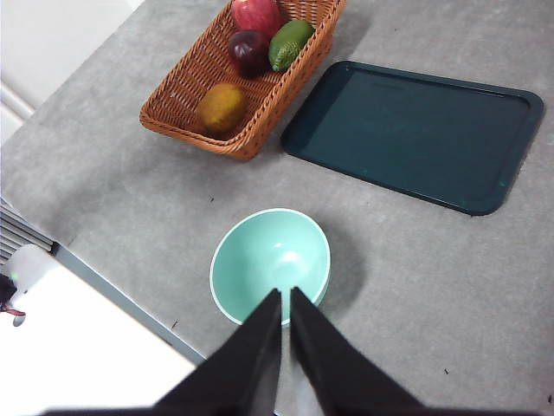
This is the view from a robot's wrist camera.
sideways move to the flat dark teal tray at (415, 133): 15.1 cm right.
sideways move to the orange-brown fruit at (222, 106): 7.8 cm left.
sideways move to the brown wicker basket at (270, 112): 1.6 cm left.
TCP to the brown wicker basket at (270, 112) along tool axis: 37.4 cm.
